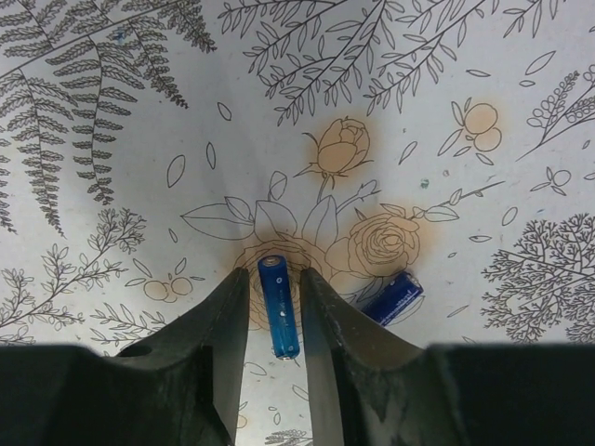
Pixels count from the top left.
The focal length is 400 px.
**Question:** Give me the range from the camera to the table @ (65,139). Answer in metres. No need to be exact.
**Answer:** 0.13 metres from the camera.

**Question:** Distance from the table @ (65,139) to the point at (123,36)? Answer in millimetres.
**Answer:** They're about 39 millimetres apart.

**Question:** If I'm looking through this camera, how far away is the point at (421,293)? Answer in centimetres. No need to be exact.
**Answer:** Depth: 15 centimetres.

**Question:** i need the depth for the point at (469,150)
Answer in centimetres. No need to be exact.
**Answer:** Approximately 13 centimetres.

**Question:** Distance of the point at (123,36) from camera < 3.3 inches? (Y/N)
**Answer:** N

